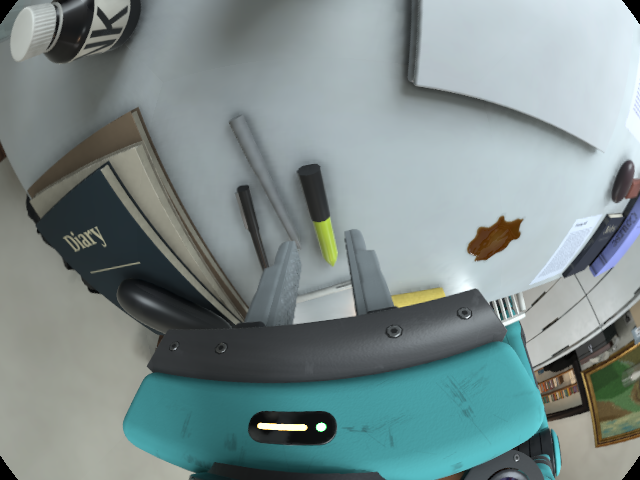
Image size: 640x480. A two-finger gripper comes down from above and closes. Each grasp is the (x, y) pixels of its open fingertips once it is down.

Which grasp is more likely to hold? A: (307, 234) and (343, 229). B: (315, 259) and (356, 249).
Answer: A

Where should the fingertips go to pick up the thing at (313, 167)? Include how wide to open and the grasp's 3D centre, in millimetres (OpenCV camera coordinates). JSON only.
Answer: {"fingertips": [[303, 225], [343, 218]], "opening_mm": 38, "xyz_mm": [3, -17, 214]}

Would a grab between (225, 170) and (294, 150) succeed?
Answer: Yes

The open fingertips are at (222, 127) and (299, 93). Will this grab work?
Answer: No

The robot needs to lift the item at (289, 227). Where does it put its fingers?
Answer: [[264, 204], [292, 197]]

